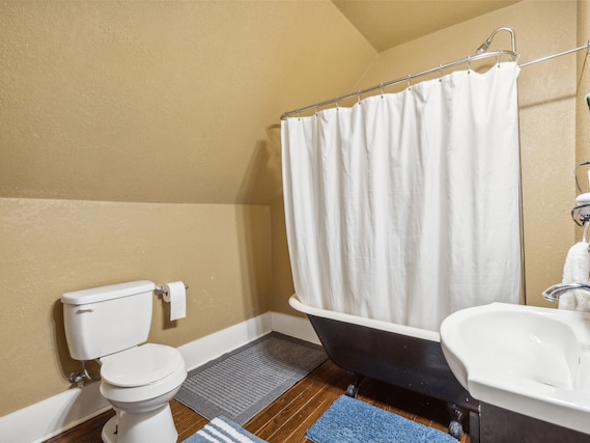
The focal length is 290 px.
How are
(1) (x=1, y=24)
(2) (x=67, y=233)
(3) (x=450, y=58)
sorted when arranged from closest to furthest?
(1) (x=1, y=24) < (2) (x=67, y=233) < (3) (x=450, y=58)

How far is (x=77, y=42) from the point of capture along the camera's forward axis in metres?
1.24

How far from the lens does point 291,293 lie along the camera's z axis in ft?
9.11

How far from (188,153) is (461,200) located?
5.37ft

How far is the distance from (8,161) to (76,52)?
622mm

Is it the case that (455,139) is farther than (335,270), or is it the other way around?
(335,270)

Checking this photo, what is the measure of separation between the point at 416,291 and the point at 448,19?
1.78 metres

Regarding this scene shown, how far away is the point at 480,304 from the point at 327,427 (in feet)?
3.35

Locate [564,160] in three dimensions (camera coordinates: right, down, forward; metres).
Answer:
(1.50, -0.34, 1.63)

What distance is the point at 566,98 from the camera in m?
1.63

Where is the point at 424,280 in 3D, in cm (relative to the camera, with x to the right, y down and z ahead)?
(70, 32, 158)

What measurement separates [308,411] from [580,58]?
242 cm

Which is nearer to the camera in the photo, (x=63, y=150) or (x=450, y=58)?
(x=63, y=150)

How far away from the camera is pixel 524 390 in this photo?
57 cm

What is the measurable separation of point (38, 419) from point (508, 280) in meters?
2.50

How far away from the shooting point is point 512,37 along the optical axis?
161 centimetres

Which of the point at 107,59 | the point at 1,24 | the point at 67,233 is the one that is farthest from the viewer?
the point at 67,233

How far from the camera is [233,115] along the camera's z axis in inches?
75.9

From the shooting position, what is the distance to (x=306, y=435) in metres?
1.53

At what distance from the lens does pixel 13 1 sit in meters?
1.06

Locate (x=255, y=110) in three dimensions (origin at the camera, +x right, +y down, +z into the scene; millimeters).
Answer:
(-269, -758, 2012)

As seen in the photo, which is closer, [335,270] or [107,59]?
[107,59]

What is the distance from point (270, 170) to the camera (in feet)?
8.21
